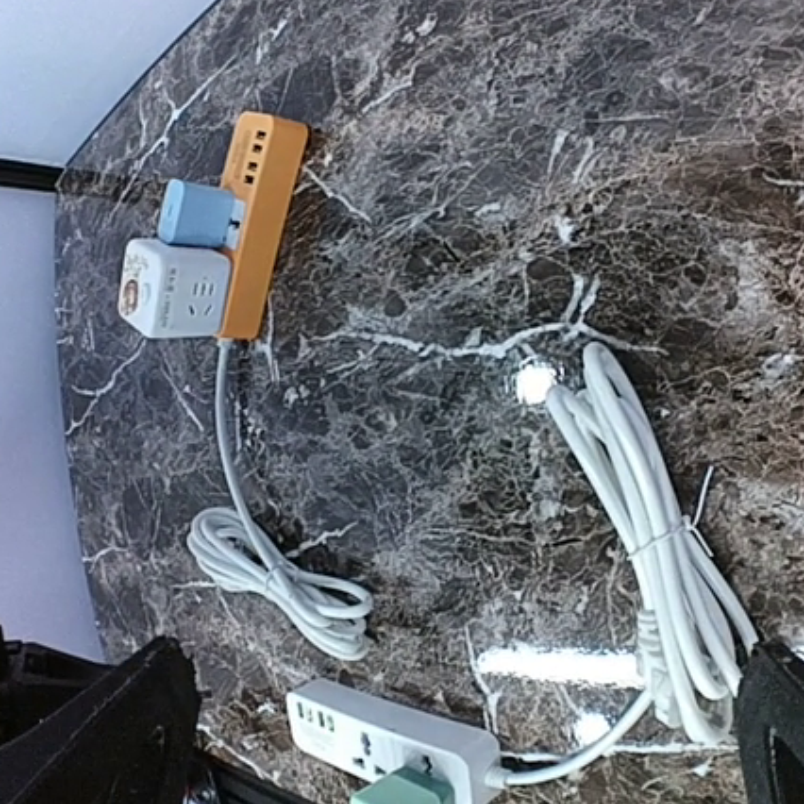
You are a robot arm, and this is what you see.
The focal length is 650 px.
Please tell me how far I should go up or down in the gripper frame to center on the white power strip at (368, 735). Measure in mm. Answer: 272mm down
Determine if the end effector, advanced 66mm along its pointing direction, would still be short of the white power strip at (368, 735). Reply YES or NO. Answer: YES
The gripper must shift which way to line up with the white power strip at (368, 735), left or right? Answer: left
